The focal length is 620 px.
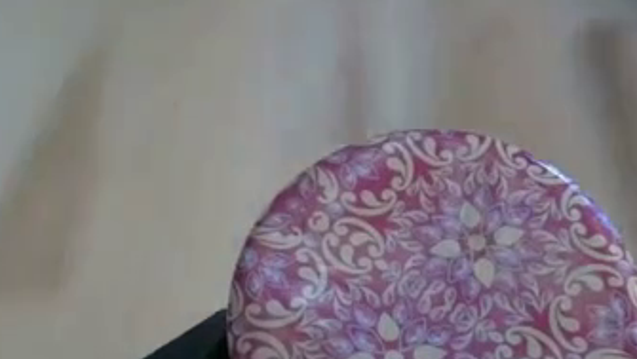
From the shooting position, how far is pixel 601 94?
22.9cm

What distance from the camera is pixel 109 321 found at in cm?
17.9

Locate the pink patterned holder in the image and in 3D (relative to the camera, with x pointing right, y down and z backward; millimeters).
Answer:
(440, 333), at (17, 21, -81)

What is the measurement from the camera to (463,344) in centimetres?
8.0

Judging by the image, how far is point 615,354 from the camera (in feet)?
0.256

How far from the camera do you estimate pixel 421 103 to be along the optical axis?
22.6cm

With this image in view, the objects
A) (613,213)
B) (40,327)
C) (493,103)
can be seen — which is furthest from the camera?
(493,103)

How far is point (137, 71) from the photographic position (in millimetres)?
234

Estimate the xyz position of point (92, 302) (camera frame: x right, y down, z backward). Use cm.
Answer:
(-6.5, 3.6, -18.2)

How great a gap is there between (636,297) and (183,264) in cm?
13.7

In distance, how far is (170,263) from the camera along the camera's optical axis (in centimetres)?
18.9

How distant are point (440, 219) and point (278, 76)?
15.2 centimetres

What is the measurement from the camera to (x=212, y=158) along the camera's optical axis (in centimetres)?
21.1

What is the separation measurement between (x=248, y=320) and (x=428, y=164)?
0.036 m

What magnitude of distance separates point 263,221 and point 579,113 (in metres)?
0.171

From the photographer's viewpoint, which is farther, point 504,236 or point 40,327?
point 40,327

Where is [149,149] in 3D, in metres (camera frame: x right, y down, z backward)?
(-0.055, -0.010, -0.213)

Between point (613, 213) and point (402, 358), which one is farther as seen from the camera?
point (613, 213)
